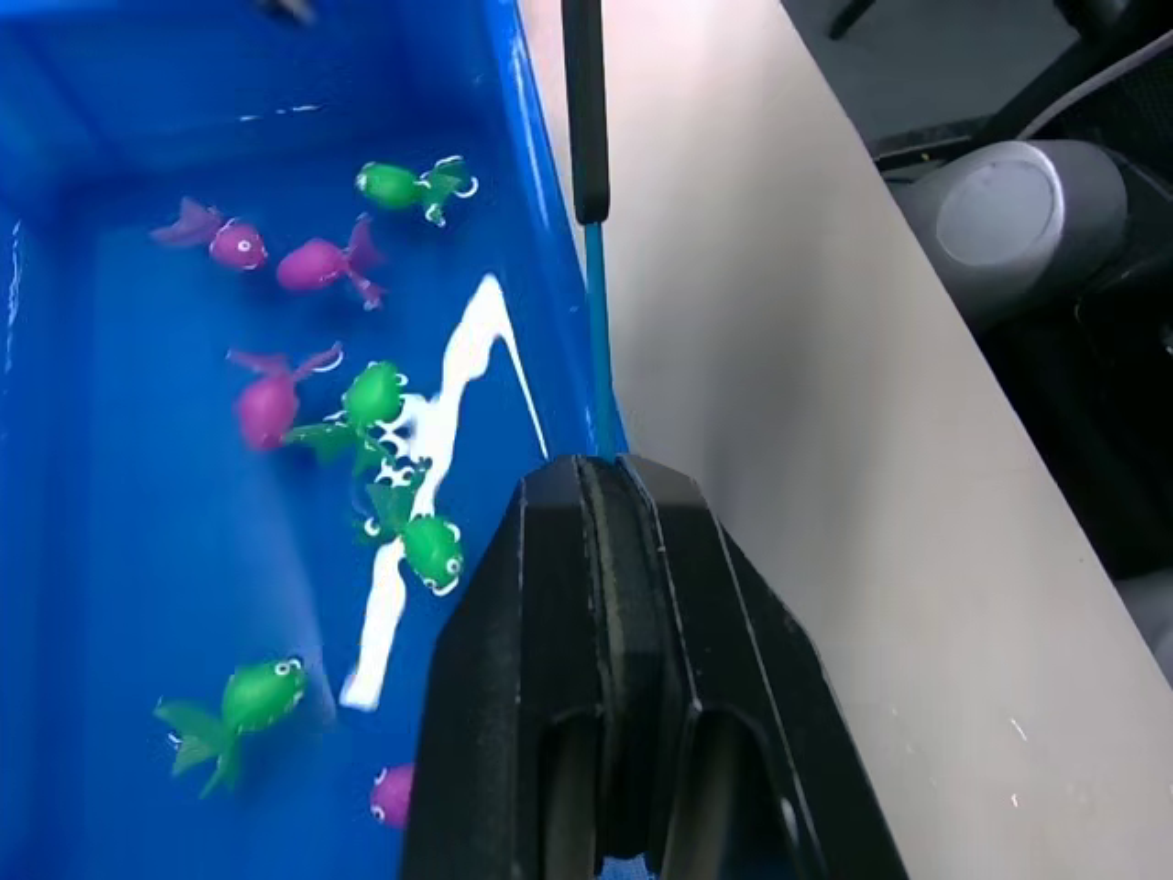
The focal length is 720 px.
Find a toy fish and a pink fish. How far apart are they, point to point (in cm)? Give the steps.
Toy fish: pixel (263, 692), depth: about 18.9 cm
Pink fish: pixel (233, 242), depth: about 23.9 cm
Gap in the image plane: about 13.7 cm
Depth gap = 23.9 - 18.9 = 5.0 cm
Total distance = sqrt(gap in the image plane^2 + depth gap^2) = sqrt(13.7^2 + 5.0^2) = 14.6 cm
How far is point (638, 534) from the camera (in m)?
0.071
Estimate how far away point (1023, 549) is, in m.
0.238
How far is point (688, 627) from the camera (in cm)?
6.1
